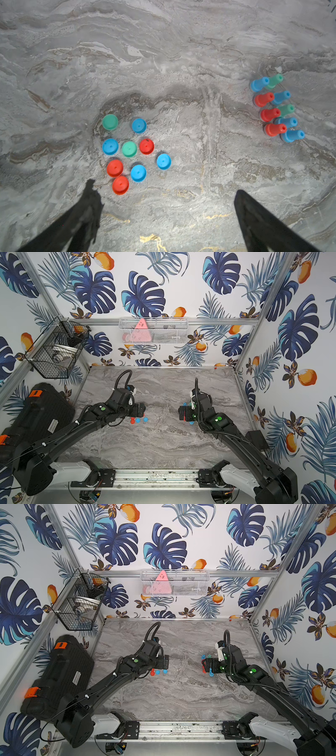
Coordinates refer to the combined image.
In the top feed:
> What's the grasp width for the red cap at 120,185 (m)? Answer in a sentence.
The estimated width of the red cap at 120,185 is 0.027 meters.
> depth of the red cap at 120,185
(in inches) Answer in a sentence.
The range from the camera to the red cap at 120,185 is 9.1 inches.
